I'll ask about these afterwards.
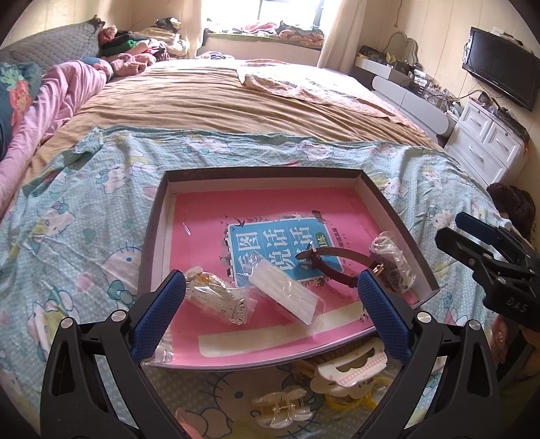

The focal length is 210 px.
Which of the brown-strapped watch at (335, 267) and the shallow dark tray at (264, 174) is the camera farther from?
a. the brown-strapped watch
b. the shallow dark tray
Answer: b
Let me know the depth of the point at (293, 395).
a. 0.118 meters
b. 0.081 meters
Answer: a
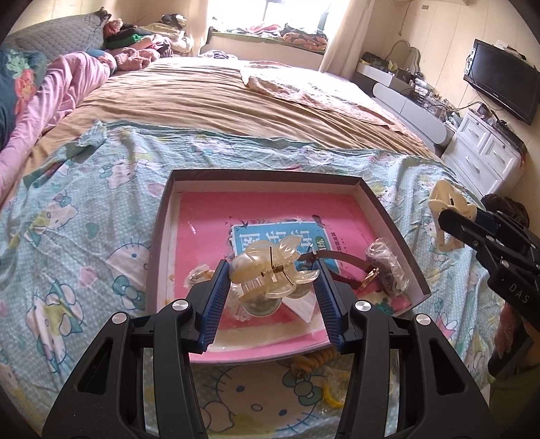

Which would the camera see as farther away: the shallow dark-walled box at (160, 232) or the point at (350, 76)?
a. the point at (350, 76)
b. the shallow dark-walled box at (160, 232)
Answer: a
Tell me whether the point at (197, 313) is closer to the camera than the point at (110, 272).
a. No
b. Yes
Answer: b
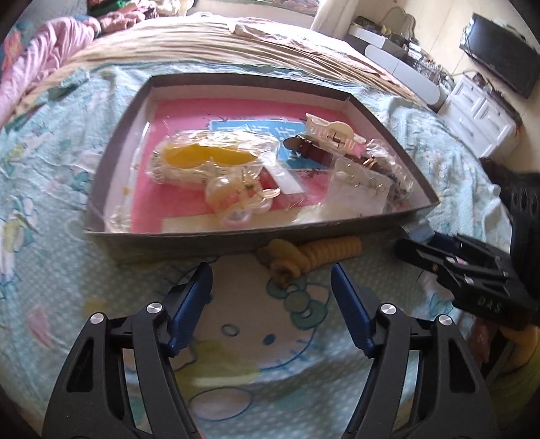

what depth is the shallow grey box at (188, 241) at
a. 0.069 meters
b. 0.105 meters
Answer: b
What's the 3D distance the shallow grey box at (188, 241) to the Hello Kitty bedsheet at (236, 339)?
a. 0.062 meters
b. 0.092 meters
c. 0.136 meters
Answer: a
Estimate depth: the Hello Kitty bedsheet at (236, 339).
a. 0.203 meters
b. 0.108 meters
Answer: b
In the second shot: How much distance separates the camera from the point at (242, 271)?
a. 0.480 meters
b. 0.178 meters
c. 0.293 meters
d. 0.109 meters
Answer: d
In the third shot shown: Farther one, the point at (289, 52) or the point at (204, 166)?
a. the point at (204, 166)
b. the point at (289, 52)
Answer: b
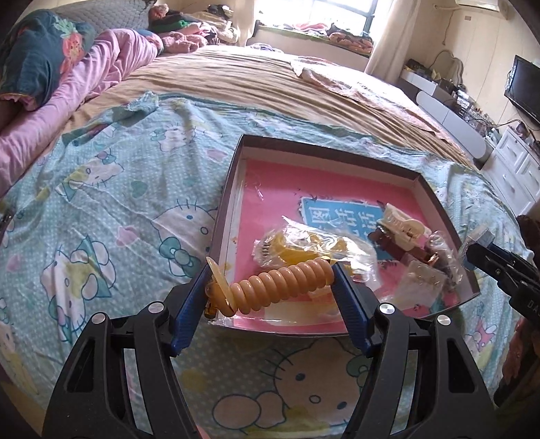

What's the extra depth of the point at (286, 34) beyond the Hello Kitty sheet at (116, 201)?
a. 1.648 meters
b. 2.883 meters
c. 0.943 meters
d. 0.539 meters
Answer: a
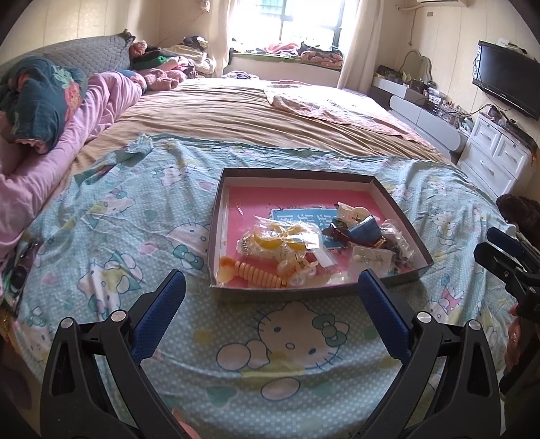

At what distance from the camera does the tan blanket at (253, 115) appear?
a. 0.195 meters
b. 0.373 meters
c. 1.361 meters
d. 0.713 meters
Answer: d
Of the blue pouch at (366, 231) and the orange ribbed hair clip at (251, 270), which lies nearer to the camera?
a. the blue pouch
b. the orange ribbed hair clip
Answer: b
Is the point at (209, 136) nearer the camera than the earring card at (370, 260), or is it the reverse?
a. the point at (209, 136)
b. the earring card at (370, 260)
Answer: b
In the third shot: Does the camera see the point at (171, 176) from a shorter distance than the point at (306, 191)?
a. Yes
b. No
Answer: a
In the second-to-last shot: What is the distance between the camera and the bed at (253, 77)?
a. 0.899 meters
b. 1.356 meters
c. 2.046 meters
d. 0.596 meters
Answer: d
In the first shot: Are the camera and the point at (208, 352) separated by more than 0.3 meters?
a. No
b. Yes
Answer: a
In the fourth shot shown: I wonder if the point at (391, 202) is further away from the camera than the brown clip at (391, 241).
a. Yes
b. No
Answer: a
